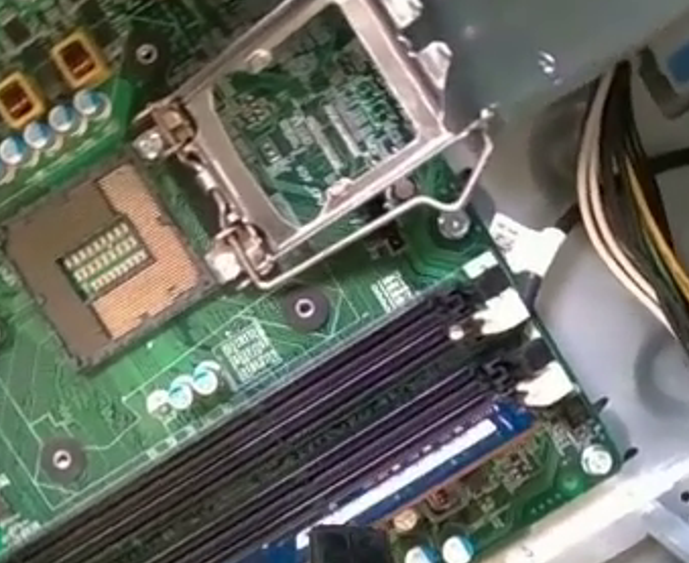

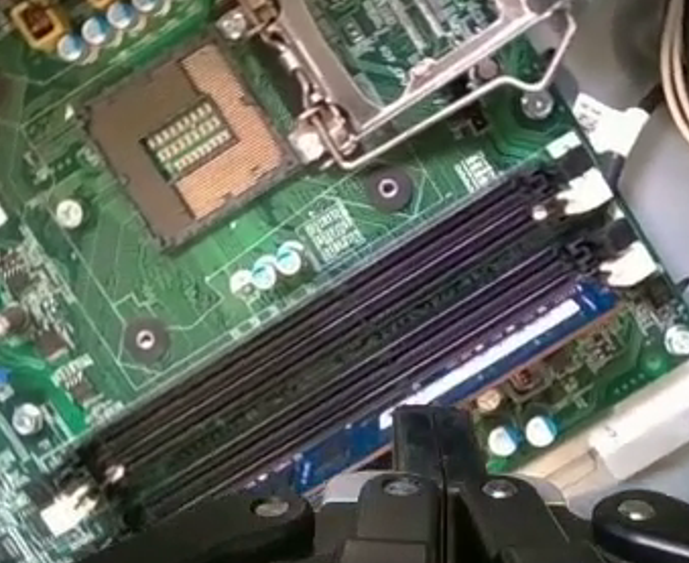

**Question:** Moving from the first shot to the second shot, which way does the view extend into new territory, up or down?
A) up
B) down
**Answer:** B

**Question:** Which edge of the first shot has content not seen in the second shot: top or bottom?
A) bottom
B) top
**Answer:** B

